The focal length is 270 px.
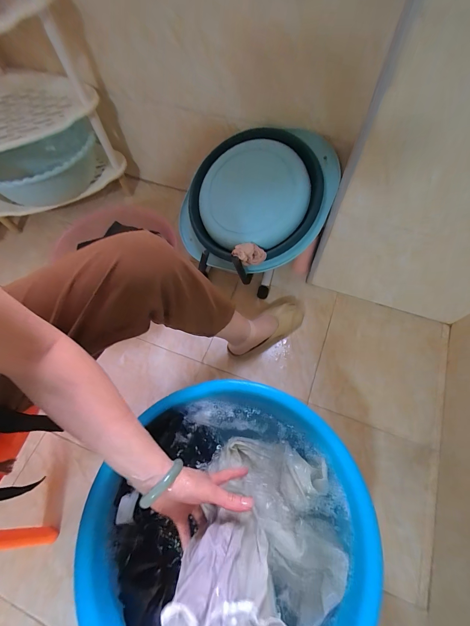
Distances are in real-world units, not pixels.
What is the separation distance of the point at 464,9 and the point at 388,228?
32.9cm

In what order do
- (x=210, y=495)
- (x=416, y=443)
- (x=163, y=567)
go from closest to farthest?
(x=210, y=495), (x=163, y=567), (x=416, y=443)

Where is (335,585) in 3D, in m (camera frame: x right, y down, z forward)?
(0.168, 0.454, 0.443)

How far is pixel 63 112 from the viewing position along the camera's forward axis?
30.45 inches

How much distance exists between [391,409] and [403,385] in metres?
0.08

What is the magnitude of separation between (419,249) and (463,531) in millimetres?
574

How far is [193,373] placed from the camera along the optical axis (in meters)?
0.73

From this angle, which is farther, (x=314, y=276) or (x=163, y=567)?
(x=314, y=276)

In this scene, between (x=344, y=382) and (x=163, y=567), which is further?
(x=344, y=382)

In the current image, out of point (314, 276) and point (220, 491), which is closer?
point (220, 491)

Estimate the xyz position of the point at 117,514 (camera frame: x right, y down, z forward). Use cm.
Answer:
(-21.1, 36.6, 49.2)

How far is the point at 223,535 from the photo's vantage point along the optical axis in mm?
342

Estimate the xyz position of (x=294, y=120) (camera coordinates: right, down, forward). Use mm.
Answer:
(172, -554, 800)

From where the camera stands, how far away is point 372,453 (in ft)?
2.10

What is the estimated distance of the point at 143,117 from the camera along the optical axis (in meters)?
0.84

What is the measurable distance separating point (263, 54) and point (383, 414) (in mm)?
886

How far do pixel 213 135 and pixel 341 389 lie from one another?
2.556 ft

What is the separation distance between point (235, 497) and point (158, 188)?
3.469ft

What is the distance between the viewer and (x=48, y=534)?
578 mm

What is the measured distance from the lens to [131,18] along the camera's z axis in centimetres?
61.4

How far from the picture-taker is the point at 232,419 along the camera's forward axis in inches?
21.80

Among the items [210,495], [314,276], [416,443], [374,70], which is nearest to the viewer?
[210,495]

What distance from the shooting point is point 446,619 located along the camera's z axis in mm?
470
